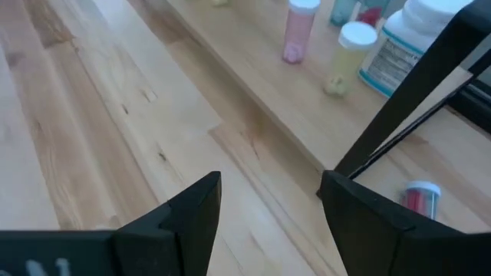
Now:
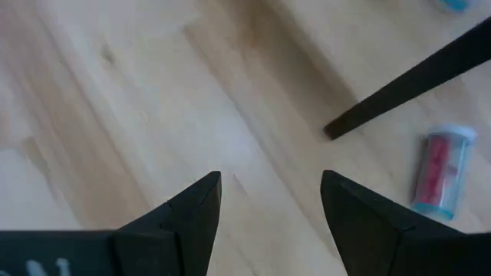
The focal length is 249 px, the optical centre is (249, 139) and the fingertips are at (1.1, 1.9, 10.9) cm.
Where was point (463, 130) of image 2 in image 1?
[431, 186]
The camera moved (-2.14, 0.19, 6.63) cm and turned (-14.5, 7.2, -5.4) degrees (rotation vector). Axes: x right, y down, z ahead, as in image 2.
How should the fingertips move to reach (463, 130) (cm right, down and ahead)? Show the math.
Same point in image 1: (431, 186)
Lens distortion: small
Without the rotation = (431, 186) rotated by (14.5, -7.2, 5.4) degrees = (382, 135)
Parallax in x = 382 - 463 = -81 px
Pixels from centre = 382 - 249 = 133 px
Depth = (focal length * move right - pixels from centre * move ahead) / parallax = (249 * (-2.14) - 133 * 6.63) / (-81) = (-532.86 - 881.79) / (-81) = -1414.65 / (-81) = 17.5 cm
Right of the camera ≈ 15.3 cm
Down from the camera ≈ -0.7 cm
Offset = (right, down, depth) - fingertips = (15.3, -0.7, 17.5) - (1.1, 1.9, 10.9) = (14.2, -2.6, 6.6) cm
Between the fingers? no
